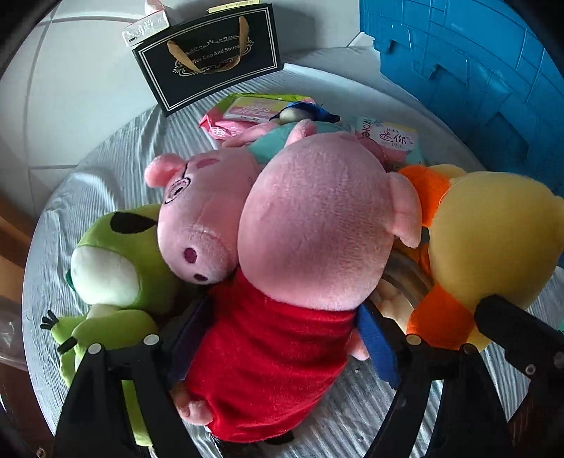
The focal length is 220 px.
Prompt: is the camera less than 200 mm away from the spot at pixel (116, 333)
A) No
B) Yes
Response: B) Yes

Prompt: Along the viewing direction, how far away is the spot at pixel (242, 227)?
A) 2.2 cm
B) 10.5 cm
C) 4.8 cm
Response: B) 10.5 cm

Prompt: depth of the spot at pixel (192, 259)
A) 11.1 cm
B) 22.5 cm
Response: A) 11.1 cm

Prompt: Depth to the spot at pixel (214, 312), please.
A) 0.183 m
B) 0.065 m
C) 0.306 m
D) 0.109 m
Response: D) 0.109 m

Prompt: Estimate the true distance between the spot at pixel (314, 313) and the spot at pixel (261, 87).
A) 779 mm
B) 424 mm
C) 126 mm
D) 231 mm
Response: B) 424 mm

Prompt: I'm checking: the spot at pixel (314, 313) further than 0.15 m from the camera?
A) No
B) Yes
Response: A) No

